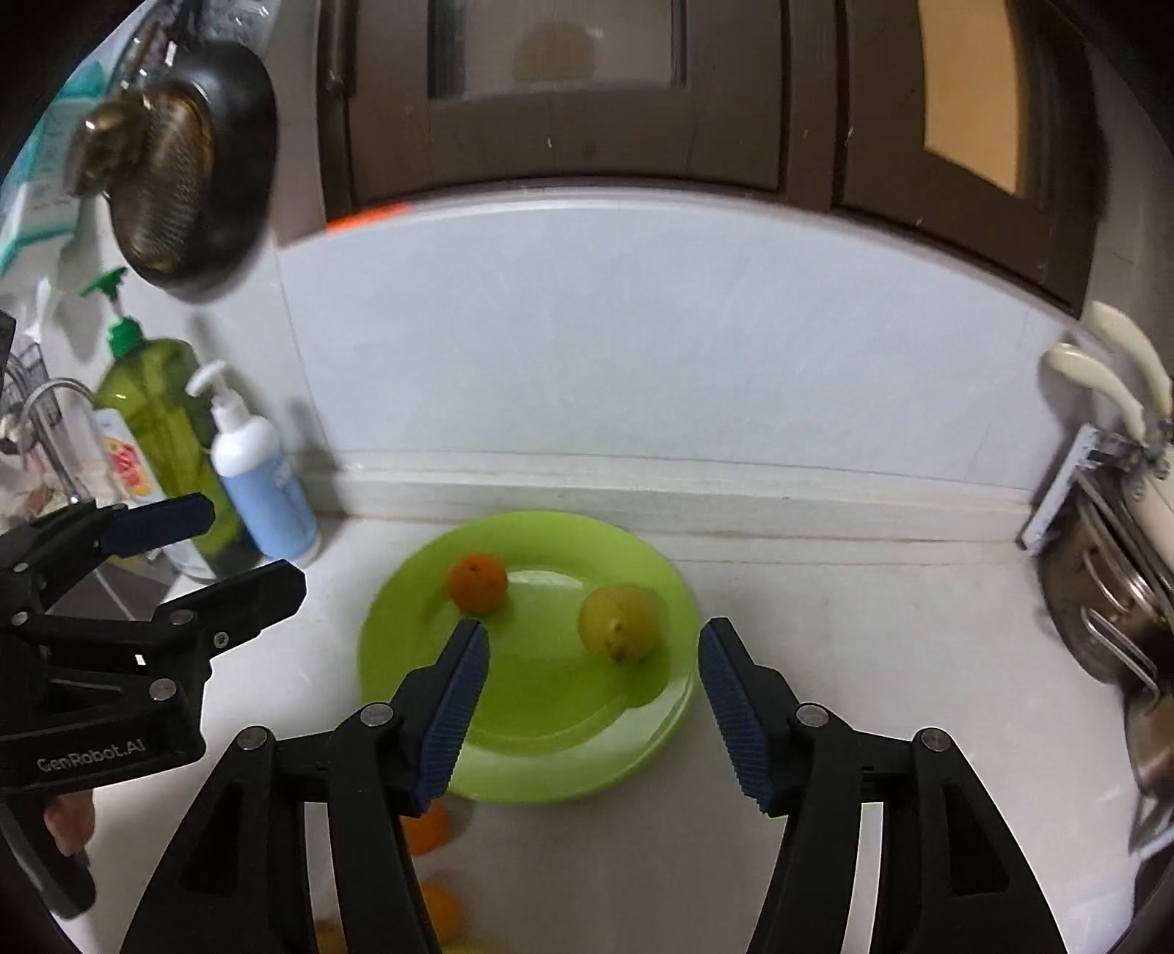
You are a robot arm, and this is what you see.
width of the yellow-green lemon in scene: 4.9 centimeters.
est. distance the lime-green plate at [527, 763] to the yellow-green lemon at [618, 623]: 9.4 centimeters.
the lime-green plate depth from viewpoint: 21.4 centimeters.
